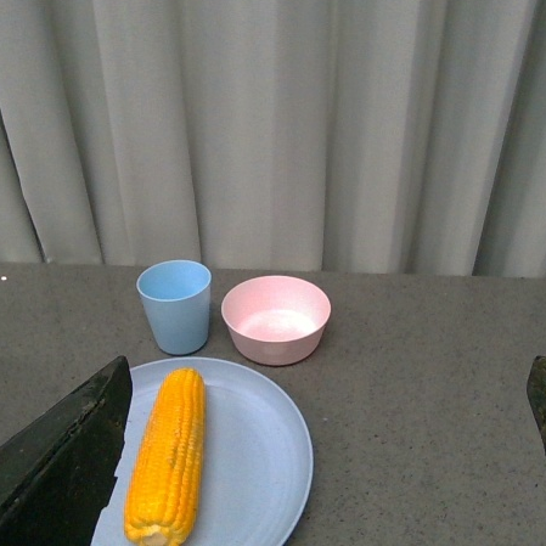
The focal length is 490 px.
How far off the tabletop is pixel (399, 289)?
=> 0 mm.
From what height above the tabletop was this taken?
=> 356 mm.
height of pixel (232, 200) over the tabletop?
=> 100 mm.
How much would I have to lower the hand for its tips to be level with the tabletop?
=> 286 mm.
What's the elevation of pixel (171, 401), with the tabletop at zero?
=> 45 mm.
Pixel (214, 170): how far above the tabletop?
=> 140 mm.
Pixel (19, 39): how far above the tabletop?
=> 298 mm.
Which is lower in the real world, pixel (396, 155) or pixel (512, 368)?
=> Pixel (512, 368).
